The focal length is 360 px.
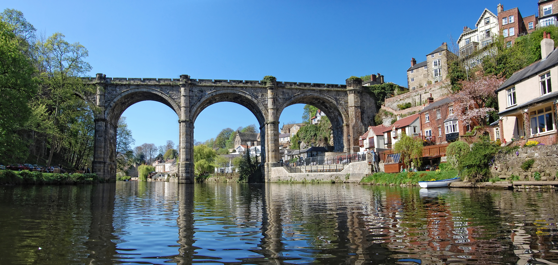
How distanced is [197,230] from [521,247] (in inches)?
212

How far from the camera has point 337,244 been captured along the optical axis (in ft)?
18.3

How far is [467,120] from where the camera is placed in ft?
102

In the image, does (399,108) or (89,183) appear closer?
(89,183)

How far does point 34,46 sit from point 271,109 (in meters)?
23.6

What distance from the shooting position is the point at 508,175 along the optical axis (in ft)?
59.5

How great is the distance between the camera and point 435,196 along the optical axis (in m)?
14.2

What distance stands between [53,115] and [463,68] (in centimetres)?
3897

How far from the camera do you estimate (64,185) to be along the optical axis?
85.9ft

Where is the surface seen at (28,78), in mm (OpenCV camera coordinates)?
(-14377, -3129, 20891)

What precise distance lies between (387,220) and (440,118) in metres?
29.8

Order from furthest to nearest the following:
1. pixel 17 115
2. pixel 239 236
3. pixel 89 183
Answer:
pixel 89 183 → pixel 17 115 → pixel 239 236

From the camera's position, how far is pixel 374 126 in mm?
45938

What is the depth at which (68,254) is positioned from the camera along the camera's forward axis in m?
5.01

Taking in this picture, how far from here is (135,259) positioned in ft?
15.9

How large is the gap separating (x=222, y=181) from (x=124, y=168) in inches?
1178

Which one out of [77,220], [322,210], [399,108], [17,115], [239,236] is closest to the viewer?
[239,236]

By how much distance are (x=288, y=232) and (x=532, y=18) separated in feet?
188

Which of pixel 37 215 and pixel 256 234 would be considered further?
pixel 37 215

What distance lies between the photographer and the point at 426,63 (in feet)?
209

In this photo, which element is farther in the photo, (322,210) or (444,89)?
(444,89)

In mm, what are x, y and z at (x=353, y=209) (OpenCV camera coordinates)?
(2134, 2212, 10391)

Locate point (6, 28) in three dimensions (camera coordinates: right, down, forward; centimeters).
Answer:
(-1597, -611, 2133)
